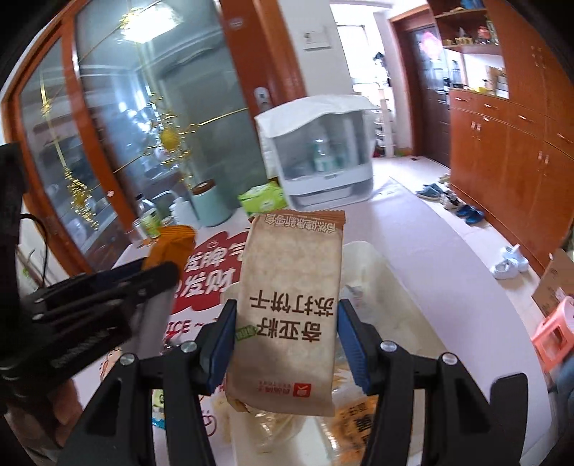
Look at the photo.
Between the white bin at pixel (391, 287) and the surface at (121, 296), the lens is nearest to the surface at (121, 296).
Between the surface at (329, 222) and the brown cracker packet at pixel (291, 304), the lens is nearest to the brown cracker packet at pixel (291, 304).
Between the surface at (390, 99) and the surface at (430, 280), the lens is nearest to the surface at (430, 280).
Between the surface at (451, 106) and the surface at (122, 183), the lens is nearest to the surface at (122, 183).
